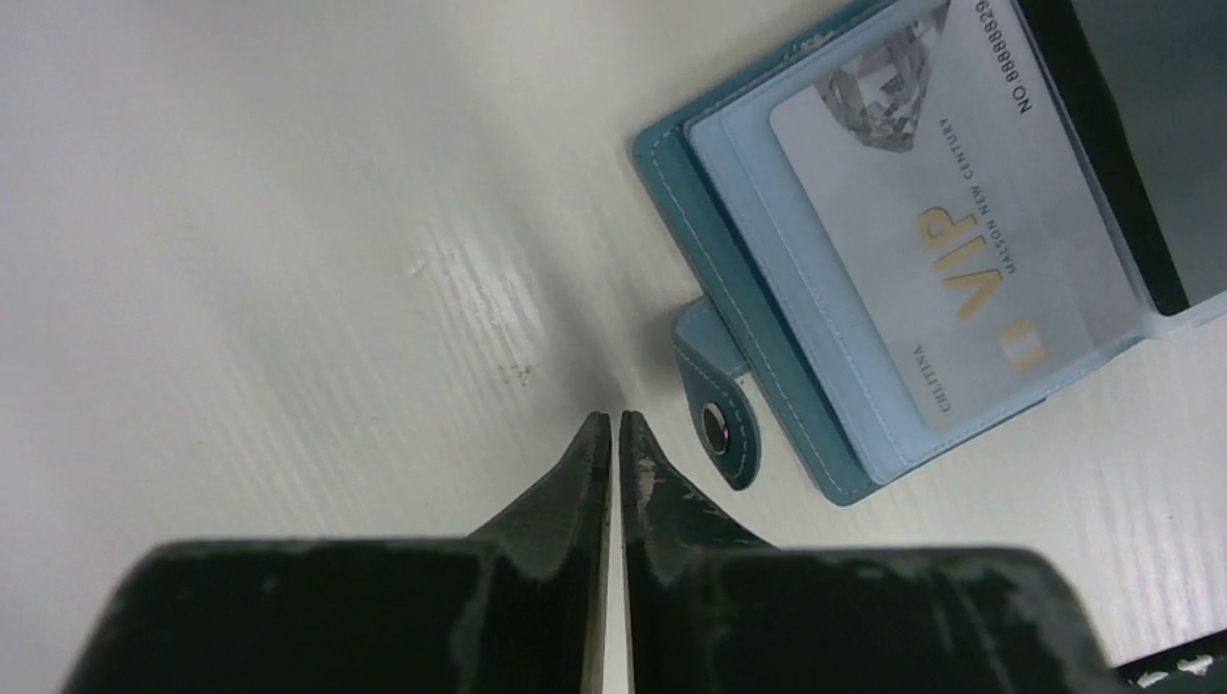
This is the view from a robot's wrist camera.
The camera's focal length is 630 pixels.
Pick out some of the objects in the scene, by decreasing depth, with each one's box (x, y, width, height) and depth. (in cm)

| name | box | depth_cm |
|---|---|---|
| blue leather wallet | [634, 0, 593, 505] | 13.6 |
| white VIP card | [771, 0, 336, 431] | 13.3 |

